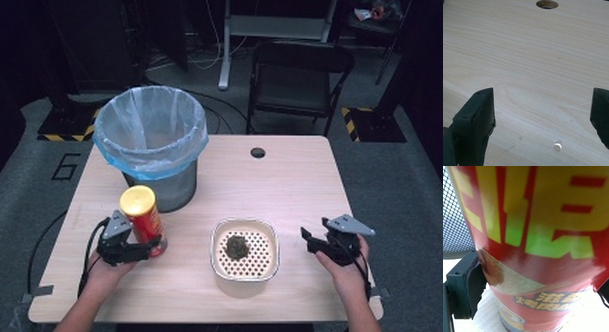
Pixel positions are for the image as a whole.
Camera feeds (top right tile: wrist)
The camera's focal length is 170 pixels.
Query: What depth would a depth sensor at the camera report for the point at (585, 31), in cm? Leave out the unit.
Result: 31.1
Query: Tell me the distance from the viewpoint to the point at (550, 106). (Unit: cm) Leave out the unit.
Result: 19.6
Query: How far are the point at (540, 45) and the point at (461, 56) from each other, in cm? Leave out the unit.
Result: 12.2
